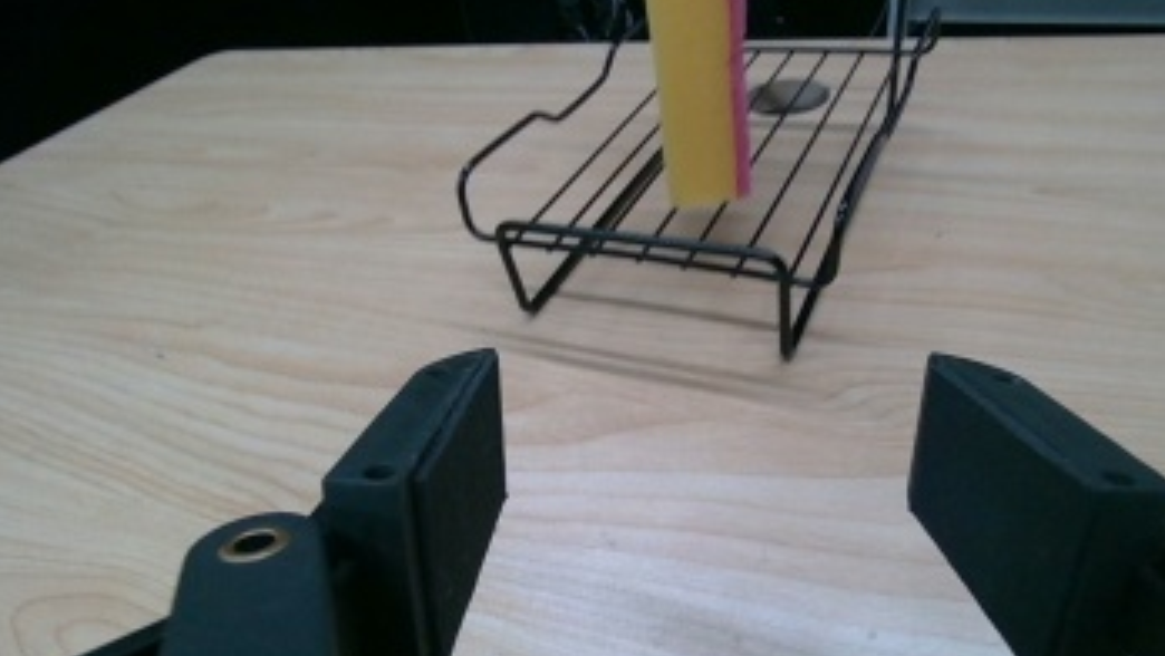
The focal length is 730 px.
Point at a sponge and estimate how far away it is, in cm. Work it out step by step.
Position in the image: (714, 25)
Endpoints: (660, 93), (739, 84)
Size in pixels = sqrt((739 - 660)^2 + (93 - 84)^2) = 80 px
Actual size ≈ 2.6 cm
Depth = focal length * actual size / size in pixels = 730 * 2.6 / 80 = 23.7 cm
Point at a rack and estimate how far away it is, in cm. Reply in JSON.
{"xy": [828, 98], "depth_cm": 40.2}
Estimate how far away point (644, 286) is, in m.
0.30
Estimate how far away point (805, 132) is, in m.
0.38
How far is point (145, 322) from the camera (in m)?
0.34
